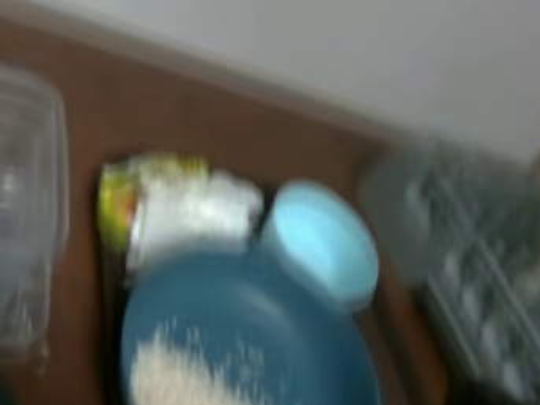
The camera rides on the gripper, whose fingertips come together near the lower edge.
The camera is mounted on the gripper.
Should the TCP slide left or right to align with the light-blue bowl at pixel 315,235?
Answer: That's right.
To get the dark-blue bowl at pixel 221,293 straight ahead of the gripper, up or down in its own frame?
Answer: In the gripper's own frame, pointing straight at the dark-blue bowl at pixel 221,293 requires the gripper to move down.
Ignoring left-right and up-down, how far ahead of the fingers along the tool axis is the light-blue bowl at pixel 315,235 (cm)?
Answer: About 39.2 cm along the axis.
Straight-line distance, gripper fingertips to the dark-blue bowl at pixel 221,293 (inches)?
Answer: 12.6 in in a straight line.
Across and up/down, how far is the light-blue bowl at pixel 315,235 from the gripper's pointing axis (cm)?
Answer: You'd move 8.6 cm to the right and 16.9 cm down.
